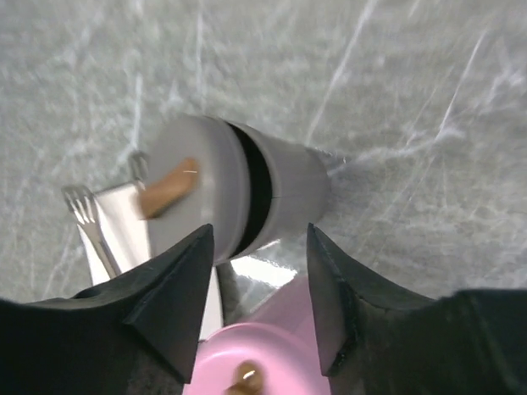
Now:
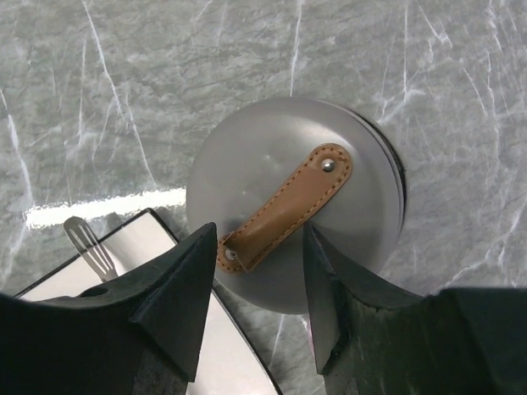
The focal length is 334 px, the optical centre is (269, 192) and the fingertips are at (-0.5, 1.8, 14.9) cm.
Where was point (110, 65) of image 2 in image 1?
[202, 49]
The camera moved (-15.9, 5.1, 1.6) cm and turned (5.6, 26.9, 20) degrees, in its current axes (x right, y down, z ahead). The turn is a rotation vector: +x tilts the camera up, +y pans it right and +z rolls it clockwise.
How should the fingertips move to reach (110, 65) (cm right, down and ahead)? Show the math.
Match in image 1: (202, 49)
Lens distortion: small
Corrected for the turn = (202, 49) rotated by (-5.6, -26.9, -20) degrees = (-41, 122)
Disparity in x = -41 - 110 = -151 px
Pixels from centre = -41 - 269 = -310 px
Depth = (focal length × move right - pixels from centre × move ahead) / disparity = (334 × (-15.9) - (-310) × 1.6) / (-151) = (-5310.6 - (-496)) / (-151) = -4814.6 / (-151) = 31.9 cm
Right of the camera ≈ -15.4 cm
Down from the camera ≈ -12.2 cm
Offset = (right, down, depth) - fingertips = (-15.4, -12.2, 31.9) - (-0.5, 1.8, 14.9) = (-14.9, -14.0, 17.0) cm
Would closing now pinch that exact spot? no
